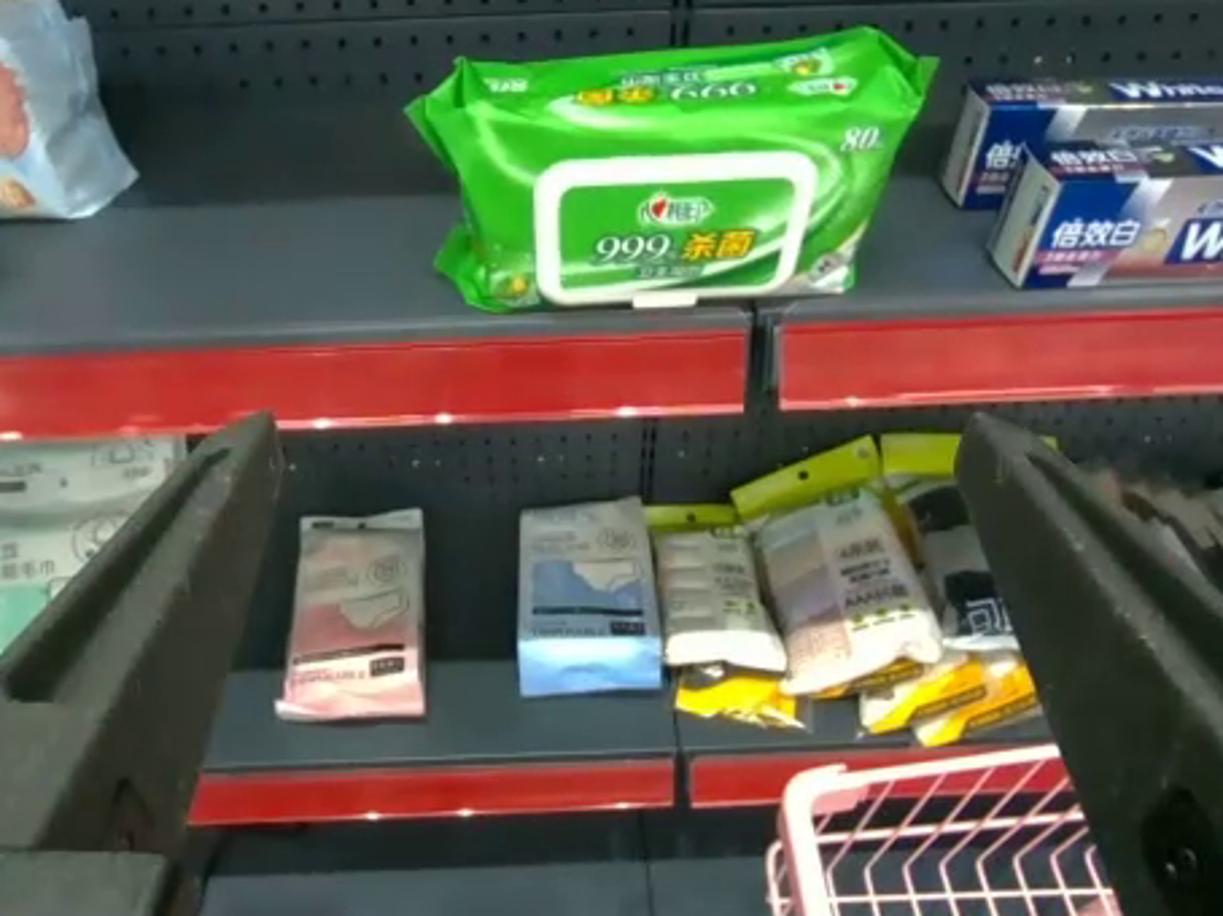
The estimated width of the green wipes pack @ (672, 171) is 10.2 cm.
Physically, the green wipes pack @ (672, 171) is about 16.9 cm in length.
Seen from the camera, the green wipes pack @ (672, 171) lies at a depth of 33.8 cm.
